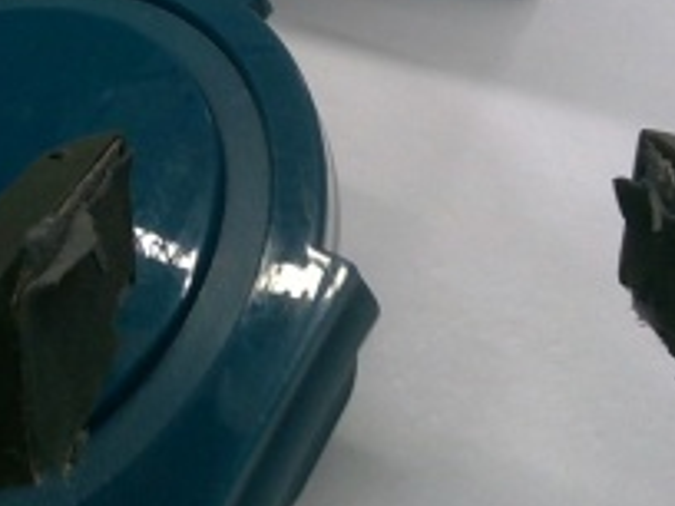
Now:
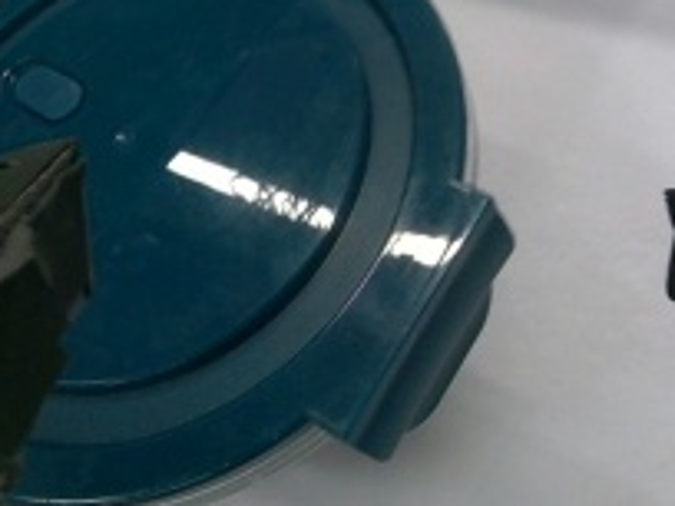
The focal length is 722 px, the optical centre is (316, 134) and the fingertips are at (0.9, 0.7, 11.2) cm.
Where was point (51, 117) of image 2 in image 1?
out of view
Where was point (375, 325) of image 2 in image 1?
[230, 414]
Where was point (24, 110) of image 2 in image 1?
out of view
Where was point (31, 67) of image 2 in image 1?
out of view
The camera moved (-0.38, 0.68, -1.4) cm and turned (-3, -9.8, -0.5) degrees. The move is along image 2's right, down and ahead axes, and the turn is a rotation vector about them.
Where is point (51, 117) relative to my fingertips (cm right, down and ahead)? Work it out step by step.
Match in image 1: out of view, so can't triangulate
Estimated depth ~ 16.9 cm
Right of the camera = (x - centre x) * depth / focal length = (51 - 316) * 16.9 / 722 = -6.2 cm
Down from the camera = (y - centre y) * depth / focal length = (117 - 134) * 16.9 / 722 = -0.4 cm
From the fingertips = (right, down, depth) - fingertips = (-6.2, -0.4, 16.9) - (0.9, 0.7, 11.2) = (-7.1, -1.1, 5.7) cm
Would closing now pinch that exact spot? no
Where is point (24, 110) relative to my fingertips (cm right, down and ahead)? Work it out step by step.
Match in image 1: out of view, so can't triangulate
Estimated depth ~ 17.4 cm
Right of the camera = (x - centre x) * depth / focal length = (24 - 316) * 17.4 / 722 = -7.0 cm
Down from the camera = (y - centre y) * depth / focal length = (110 - 134) * 17.4 / 722 = -0.6 cm
From the fingertips = (right, down, depth) - fingertips = (-7.0, -0.6, 17.4) - (0.9, 0.7, 11.2) = (-7.9, -1.3, 6.2) cm
Would closing now pinch that exact spot? no
